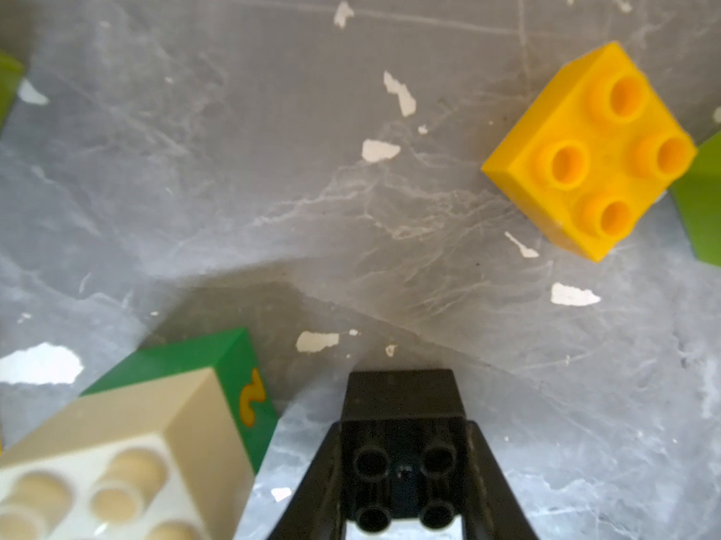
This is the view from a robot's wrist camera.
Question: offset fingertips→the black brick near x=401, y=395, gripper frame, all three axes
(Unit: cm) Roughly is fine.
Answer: right by 0 centimetres / up by 2 centimetres / back by 0 centimetres

